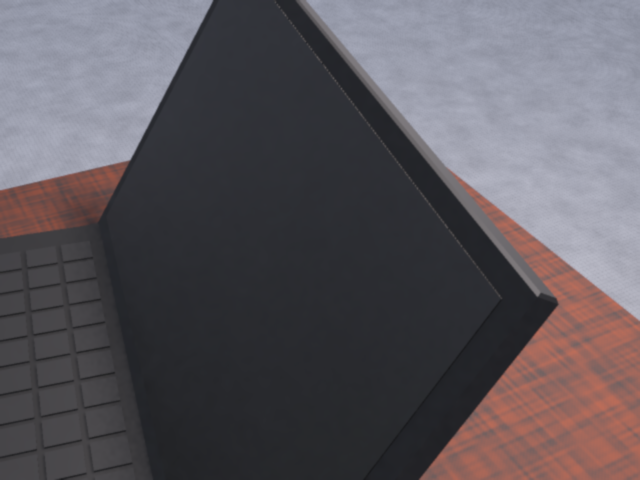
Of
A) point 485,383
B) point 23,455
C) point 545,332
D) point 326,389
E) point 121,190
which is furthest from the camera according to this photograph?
point 121,190

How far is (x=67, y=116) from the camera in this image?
192.7 cm

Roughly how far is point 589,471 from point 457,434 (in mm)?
60

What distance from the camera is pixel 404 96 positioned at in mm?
2051

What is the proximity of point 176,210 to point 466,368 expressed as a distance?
226mm

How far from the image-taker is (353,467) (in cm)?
26.3

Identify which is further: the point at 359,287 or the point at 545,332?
the point at 545,332

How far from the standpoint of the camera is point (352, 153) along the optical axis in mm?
312

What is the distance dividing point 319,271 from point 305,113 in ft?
0.24

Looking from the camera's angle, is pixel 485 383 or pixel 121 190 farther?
pixel 121 190

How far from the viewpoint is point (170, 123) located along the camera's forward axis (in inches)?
18.43

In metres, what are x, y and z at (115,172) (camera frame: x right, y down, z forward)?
(-0.137, -0.045, 0.591)

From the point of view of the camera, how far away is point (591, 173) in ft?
5.87

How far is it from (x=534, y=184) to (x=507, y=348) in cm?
157.1

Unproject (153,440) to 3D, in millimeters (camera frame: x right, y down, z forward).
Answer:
(-72, 86, 380)

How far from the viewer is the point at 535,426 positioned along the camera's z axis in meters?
0.42

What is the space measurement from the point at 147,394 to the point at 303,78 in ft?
0.52

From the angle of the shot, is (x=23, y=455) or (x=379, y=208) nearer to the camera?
(x=379, y=208)

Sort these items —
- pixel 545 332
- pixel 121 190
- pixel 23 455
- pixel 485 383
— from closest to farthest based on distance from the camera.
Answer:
pixel 485 383 → pixel 23 455 → pixel 545 332 → pixel 121 190

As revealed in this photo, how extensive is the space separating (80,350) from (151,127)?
0.438 feet

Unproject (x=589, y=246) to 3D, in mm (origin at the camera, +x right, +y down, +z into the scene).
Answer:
(482, 12, 1582)

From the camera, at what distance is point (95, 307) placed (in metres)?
0.46

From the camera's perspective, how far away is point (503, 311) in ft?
0.76
